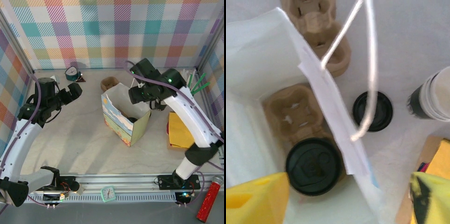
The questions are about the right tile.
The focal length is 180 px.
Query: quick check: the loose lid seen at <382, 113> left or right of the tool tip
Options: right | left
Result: right
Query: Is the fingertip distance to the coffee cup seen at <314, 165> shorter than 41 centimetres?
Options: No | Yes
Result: Yes
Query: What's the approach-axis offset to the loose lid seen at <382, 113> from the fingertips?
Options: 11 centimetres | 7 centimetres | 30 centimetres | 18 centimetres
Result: 30 centimetres
